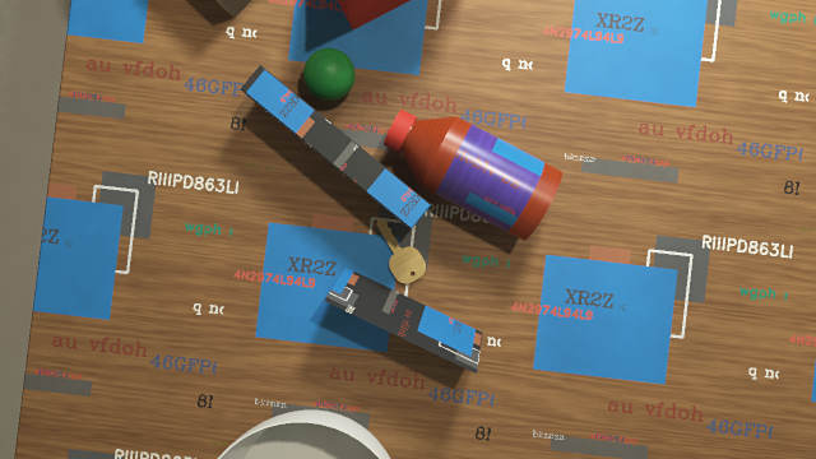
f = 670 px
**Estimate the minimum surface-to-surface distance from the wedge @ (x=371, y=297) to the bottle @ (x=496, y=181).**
8.2 cm

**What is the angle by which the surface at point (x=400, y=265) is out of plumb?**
90 degrees

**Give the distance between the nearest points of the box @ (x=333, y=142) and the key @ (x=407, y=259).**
0.7 cm

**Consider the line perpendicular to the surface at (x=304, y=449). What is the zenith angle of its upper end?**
0 degrees

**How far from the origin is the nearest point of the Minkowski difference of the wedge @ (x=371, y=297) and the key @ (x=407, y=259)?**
0.8 cm

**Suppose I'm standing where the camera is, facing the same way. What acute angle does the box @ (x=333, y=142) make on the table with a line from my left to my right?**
39 degrees

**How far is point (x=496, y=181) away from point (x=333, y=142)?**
12.1 cm

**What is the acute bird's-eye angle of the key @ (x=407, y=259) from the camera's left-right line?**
59 degrees

